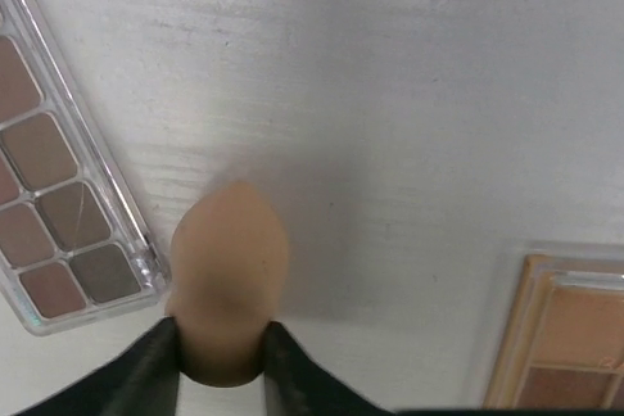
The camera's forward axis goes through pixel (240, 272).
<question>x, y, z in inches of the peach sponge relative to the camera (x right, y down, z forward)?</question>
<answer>-0.1, -0.1, 4.9</answer>
